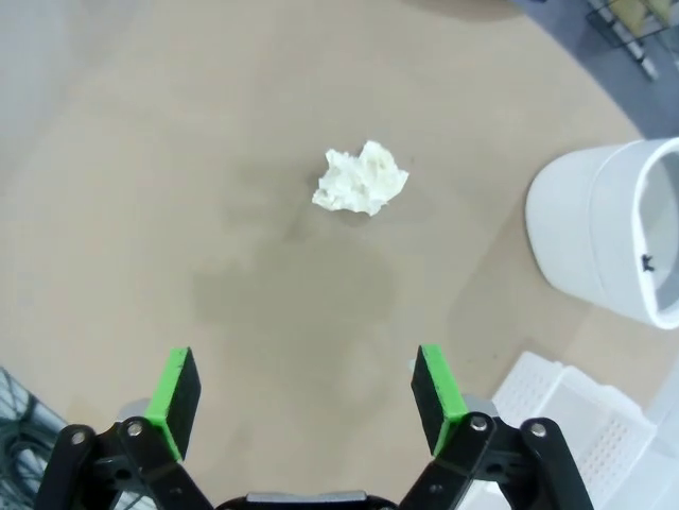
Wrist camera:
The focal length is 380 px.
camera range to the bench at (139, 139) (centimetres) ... 27.6
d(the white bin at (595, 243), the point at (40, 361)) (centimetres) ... 49.0
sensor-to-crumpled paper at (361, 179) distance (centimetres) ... 28.0
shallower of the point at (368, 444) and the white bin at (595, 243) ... white bin at (595, 243)
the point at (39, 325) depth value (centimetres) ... 28.6
